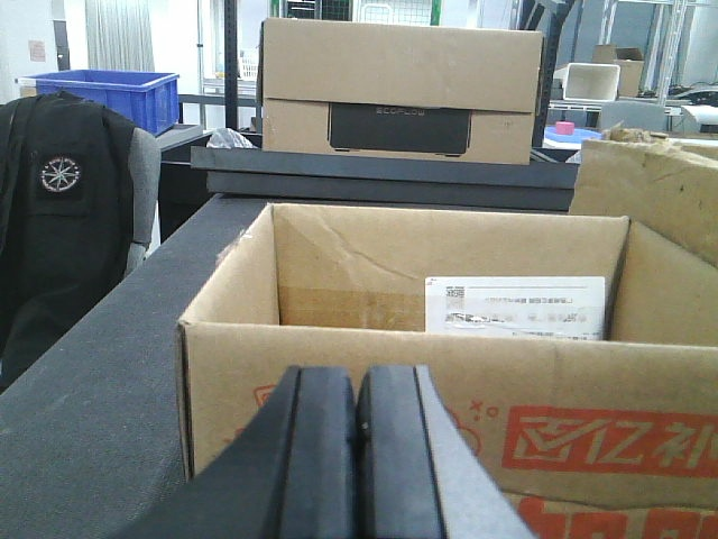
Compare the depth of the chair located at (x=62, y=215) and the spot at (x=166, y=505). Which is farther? The chair located at (x=62, y=215)
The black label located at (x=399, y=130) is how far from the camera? 97.3 cm
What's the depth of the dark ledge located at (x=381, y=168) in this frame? 91.0 cm
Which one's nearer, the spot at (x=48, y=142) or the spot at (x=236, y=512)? The spot at (x=236, y=512)
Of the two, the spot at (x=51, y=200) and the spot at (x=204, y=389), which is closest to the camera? The spot at (x=204, y=389)
